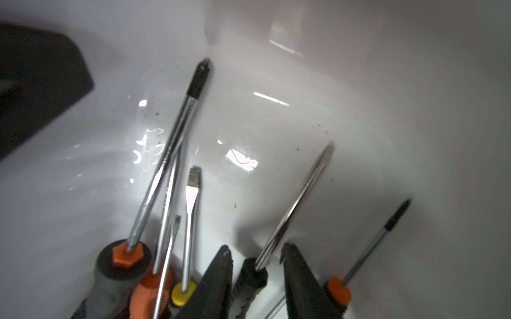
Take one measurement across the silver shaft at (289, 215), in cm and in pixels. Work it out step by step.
Physical span ≈ 7.8 cm
Edges: (256, 270), (332, 144)
Span in pixels = √((332 - 256)² + (270 - 144)²) = 147 px
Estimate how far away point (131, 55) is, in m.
0.077
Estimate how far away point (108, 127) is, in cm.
8.5
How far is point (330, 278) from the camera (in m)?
0.103
